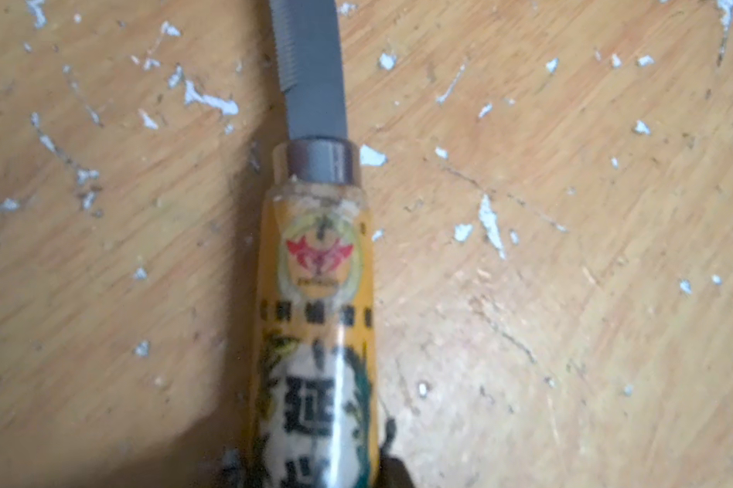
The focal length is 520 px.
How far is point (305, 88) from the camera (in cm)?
9.8
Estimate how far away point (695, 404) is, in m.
0.12
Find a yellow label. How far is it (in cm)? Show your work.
Pixel: (312, 425)
Opposite edges: (252, 413), (375, 412)
Apparent size = √((375 − 252)² + (413 − 412)²) = 123 px
Physical size ≈ 1.9 cm
Distance = focal length × physical size / apparent size = 520 × 1.9 / 123 = 8.0 cm
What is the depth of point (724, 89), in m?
0.14
